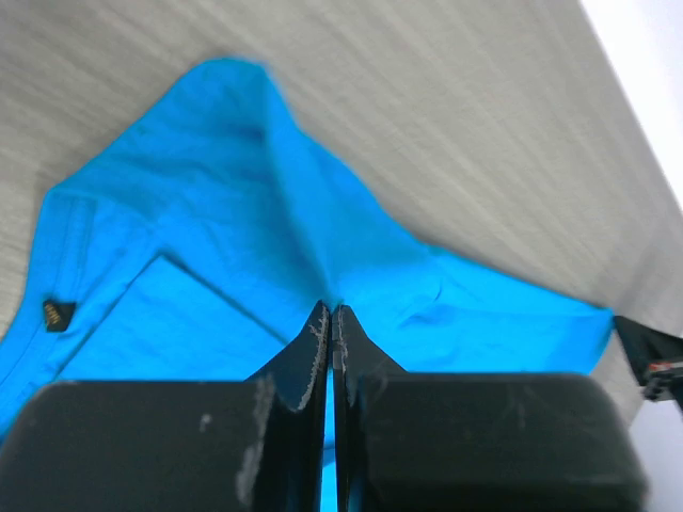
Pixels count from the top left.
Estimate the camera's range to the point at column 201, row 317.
266 mm
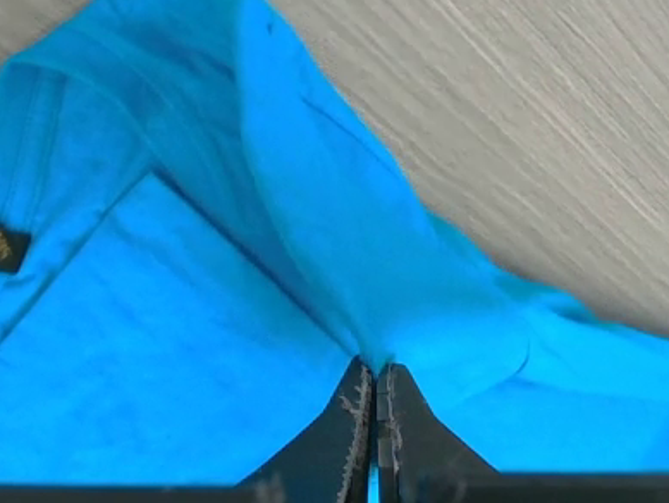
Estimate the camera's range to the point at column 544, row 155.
395 mm
